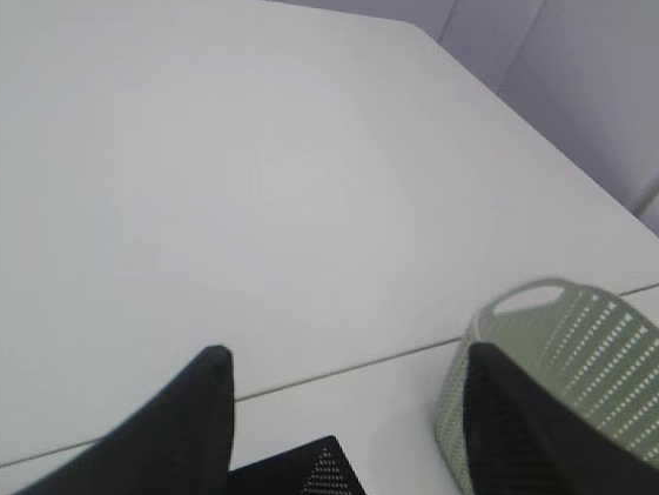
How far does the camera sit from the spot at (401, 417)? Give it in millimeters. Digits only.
364
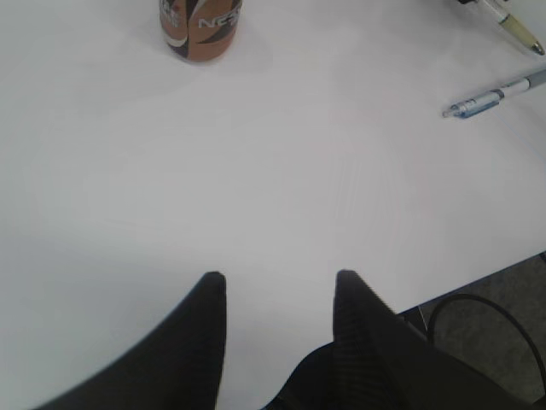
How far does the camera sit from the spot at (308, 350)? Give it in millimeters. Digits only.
324
